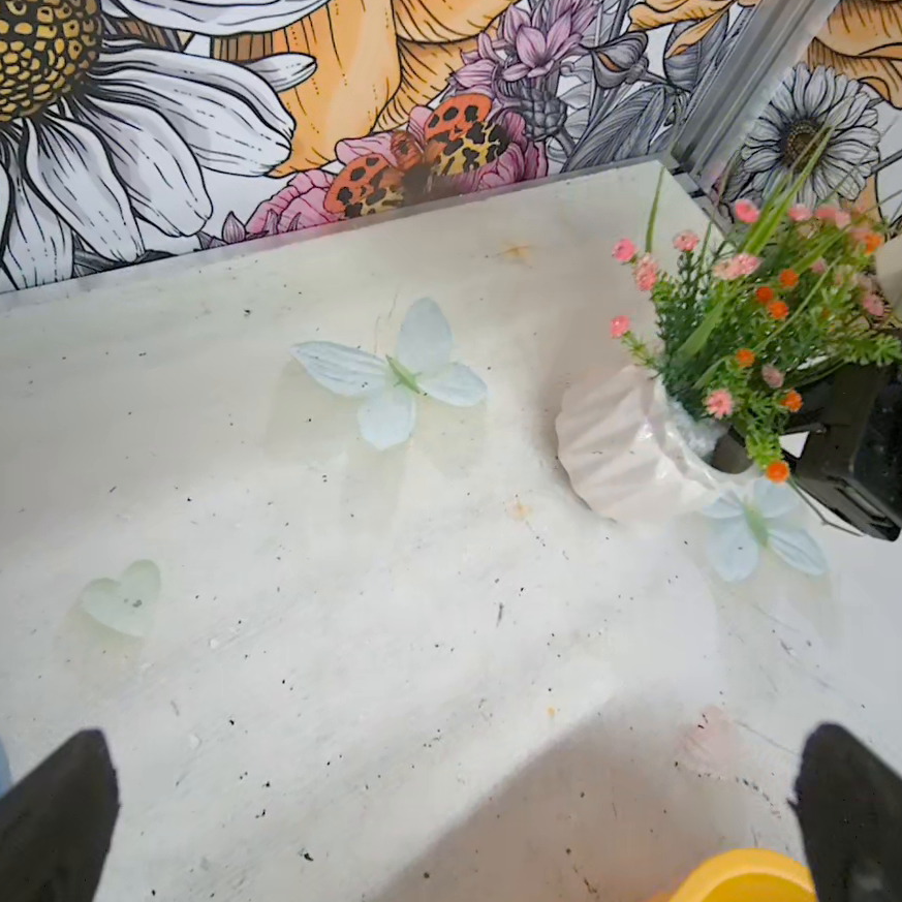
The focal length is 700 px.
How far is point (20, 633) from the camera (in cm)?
30.2
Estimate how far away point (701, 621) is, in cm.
40.2
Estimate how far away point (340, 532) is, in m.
0.37
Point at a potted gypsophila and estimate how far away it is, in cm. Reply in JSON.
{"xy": [767, 301], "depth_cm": 32.4}
